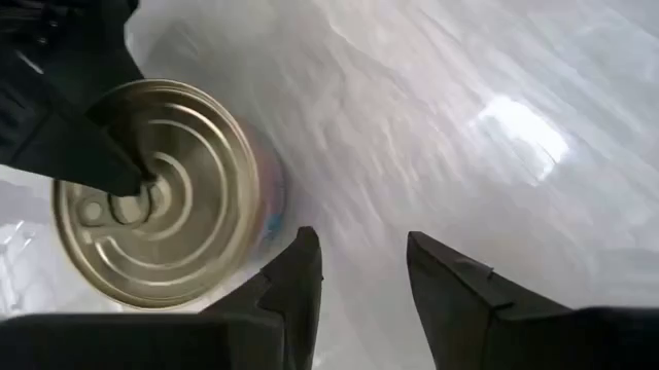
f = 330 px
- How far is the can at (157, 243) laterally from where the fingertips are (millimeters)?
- 78 mm left to line up with the can at (157, 243).
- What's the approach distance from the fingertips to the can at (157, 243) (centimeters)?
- Still 1.4 cm.
